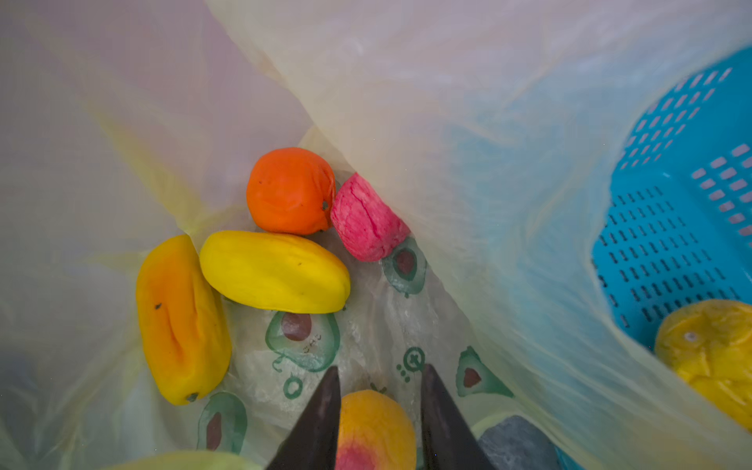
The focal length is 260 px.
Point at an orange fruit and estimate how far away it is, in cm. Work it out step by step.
Pixel: (291, 190)
Edge pixels: (286, 232), (295, 148)
Apparent size = sqrt((295 - 286)^2 + (232 - 148)^2) = 84 px
Physical size ≈ 6.8 cm
Depth = focal length * physical size / apparent size = 260 * 6.8 / 84 = 21.0 cm
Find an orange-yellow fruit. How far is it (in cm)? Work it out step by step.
Pixel: (181, 315)
Edge pixels: (160, 244), (201, 397)
Apparent size = sqrt((201 - 160)^2 + (397 - 244)^2) = 158 px
Physical size ≈ 12.0 cm
Depth = focal length * physical size / apparent size = 260 * 12.0 / 158 = 19.7 cm
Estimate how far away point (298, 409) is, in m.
0.203
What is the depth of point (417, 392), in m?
0.201
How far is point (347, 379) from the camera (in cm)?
20.7
